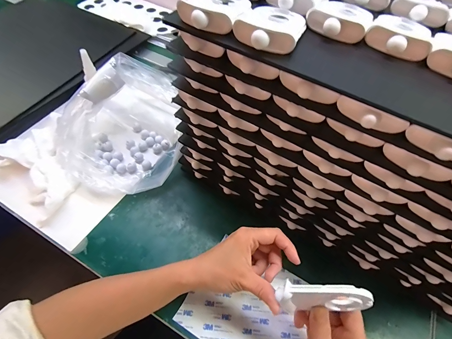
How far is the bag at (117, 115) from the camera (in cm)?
44.6
